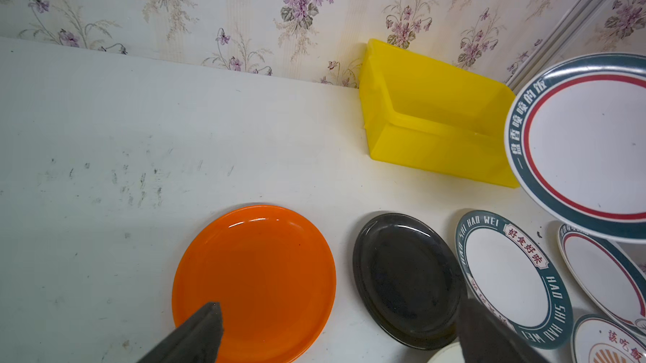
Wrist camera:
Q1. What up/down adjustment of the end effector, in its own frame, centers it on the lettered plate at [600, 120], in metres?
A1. The gripper should go 0.022 m up.

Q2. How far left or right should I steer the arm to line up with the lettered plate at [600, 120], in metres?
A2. Roughly 0.272 m right.

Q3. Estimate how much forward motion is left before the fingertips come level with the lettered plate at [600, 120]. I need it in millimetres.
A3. Estimated 185 mm.

